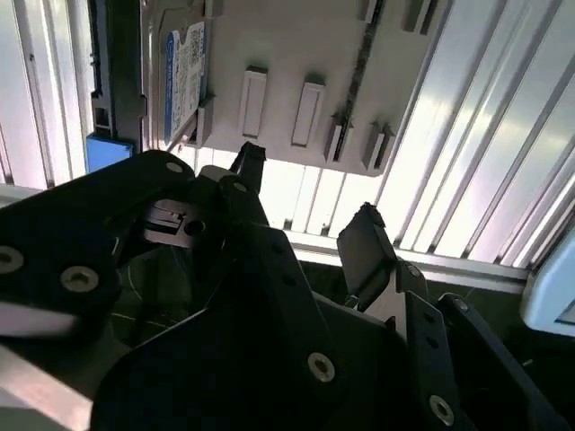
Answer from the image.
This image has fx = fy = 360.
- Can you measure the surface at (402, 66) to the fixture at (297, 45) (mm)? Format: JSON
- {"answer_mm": 86}
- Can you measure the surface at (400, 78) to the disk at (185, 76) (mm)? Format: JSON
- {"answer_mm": 173}
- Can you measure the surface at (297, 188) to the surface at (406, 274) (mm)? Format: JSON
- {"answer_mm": 240}
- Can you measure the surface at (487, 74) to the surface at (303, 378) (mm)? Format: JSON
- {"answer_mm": 320}
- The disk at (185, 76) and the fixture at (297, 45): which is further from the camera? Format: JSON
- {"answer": "fixture"}
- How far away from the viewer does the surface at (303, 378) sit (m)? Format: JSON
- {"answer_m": 0.058}
